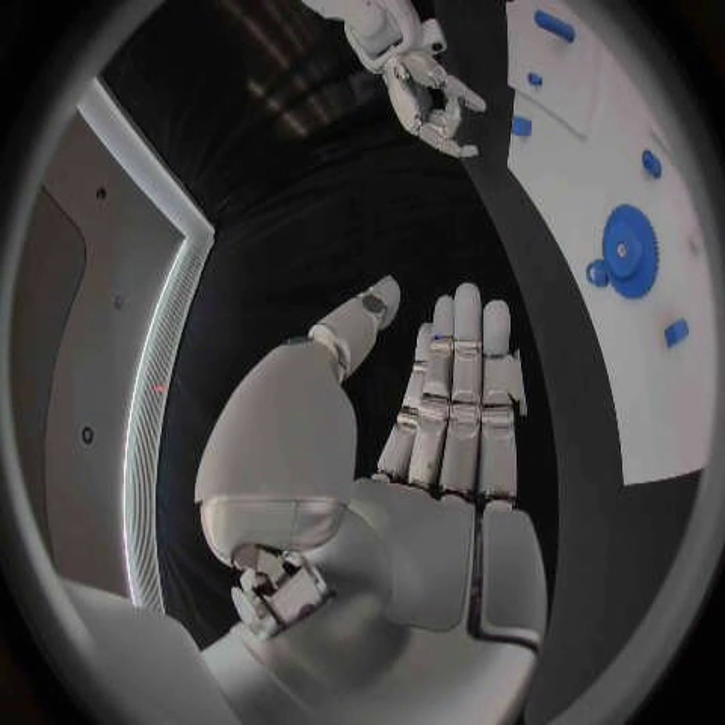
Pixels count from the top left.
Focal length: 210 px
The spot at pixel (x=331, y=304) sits 718 millimeters from the camera.
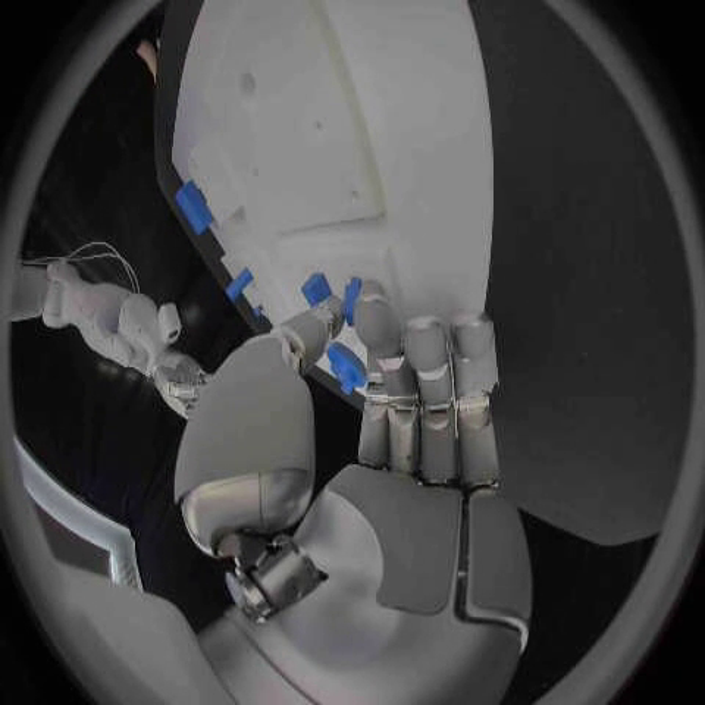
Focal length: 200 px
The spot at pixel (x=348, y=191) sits 84 millimeters from the camera.
